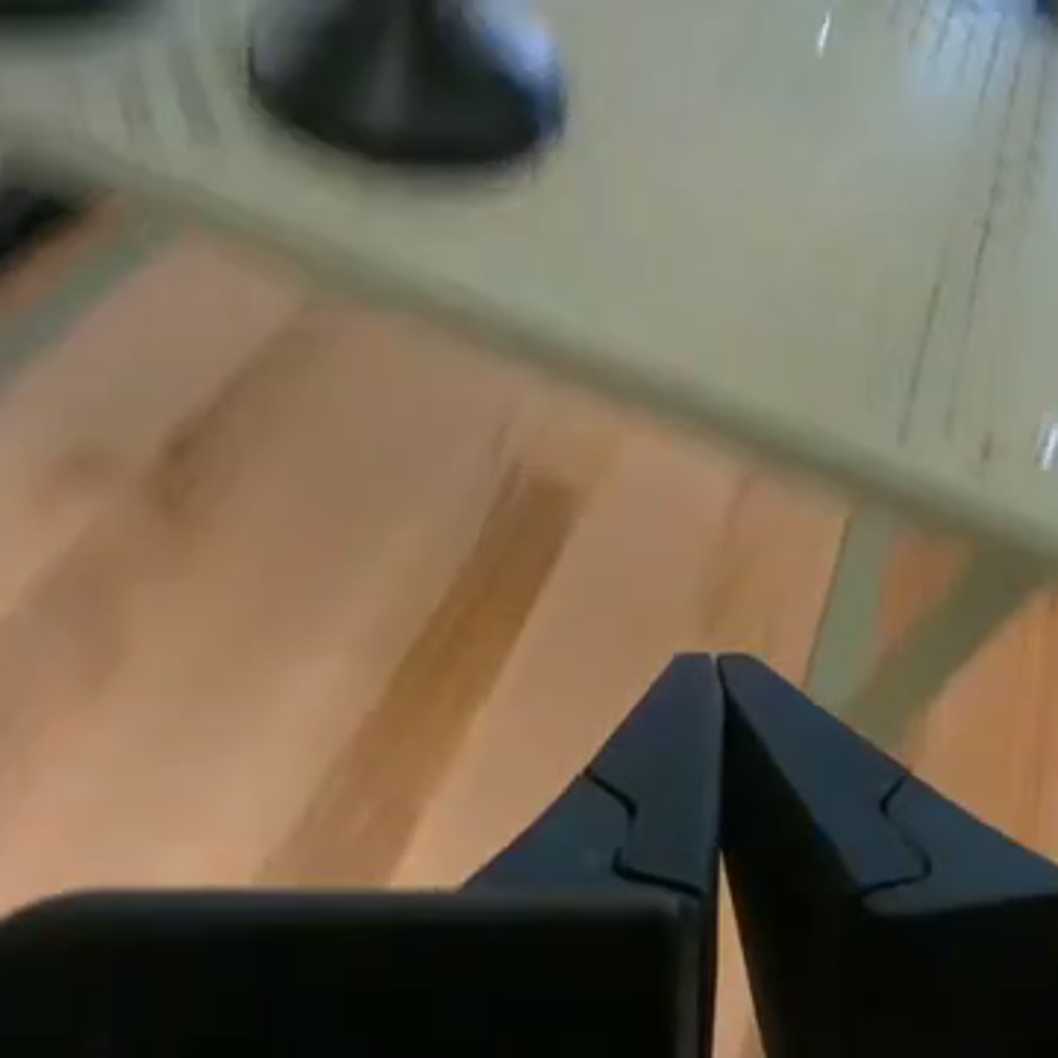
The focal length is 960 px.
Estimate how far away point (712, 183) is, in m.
0.23
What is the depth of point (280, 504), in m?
0.31
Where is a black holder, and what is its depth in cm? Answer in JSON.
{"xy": [412, 83], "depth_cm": 19.7}
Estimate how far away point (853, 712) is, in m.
0.25
